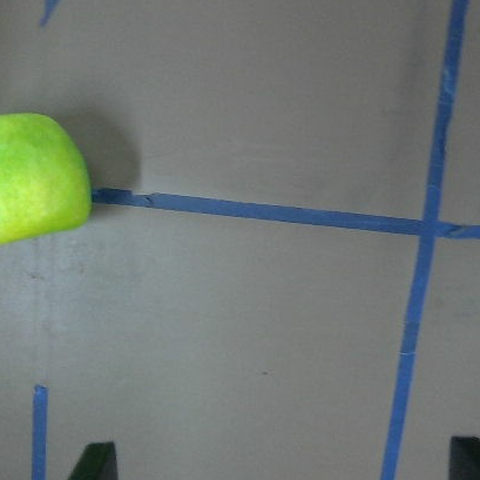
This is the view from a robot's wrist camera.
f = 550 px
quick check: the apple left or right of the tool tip left
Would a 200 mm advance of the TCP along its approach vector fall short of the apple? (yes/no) no
